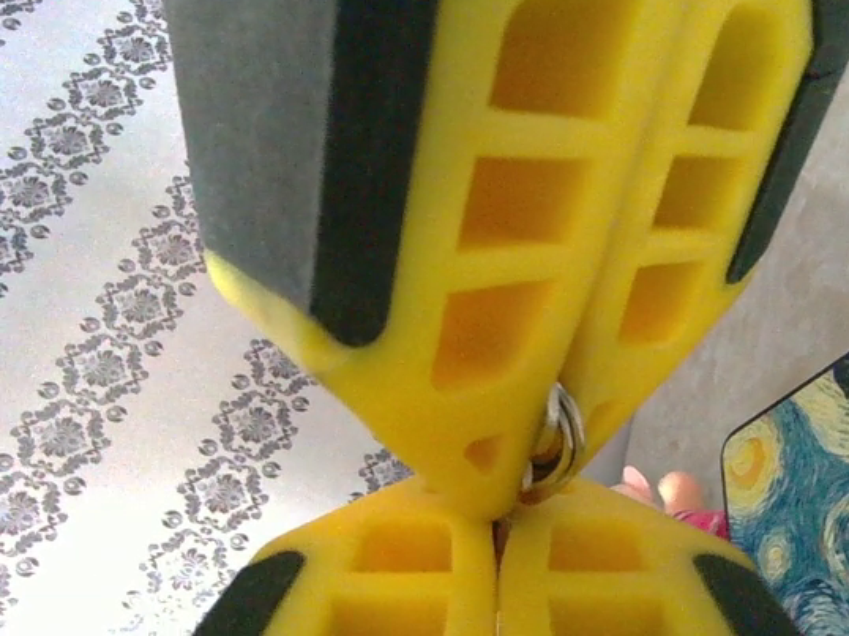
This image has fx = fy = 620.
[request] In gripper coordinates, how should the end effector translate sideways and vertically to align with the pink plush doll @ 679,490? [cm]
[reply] 12.0 centimetres right / 24.3 centimetres down
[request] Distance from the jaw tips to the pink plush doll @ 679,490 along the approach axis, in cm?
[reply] 23.3 centimetres
